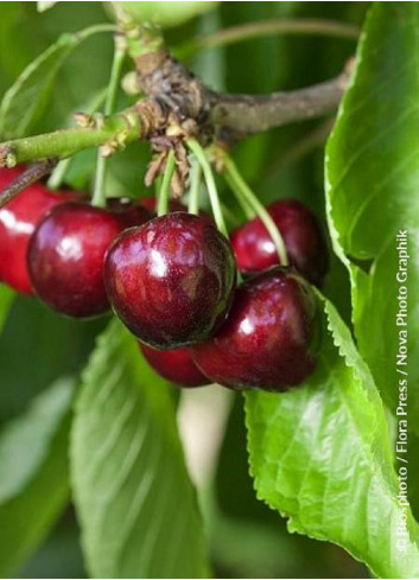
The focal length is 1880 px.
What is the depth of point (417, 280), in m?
0.35
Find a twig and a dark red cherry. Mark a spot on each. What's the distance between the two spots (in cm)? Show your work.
Twig: pixel (278, 107), depth ≈ 38.9 cm
Dark red cherry: pixel (171, 279), depth ≈ 32.3 cm
Gap in the image plane ≈ 4.2 cm
Depth gap = 38.9 − 32.3 = 6.6 cm
Total distance = √(gap in the image plane² + depth gap²) = √(4.2² + 6.6²) = 7.8 cm
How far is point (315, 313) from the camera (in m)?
0.34
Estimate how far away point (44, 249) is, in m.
0.35
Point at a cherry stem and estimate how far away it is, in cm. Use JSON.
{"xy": [108, 112], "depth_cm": 35.8}
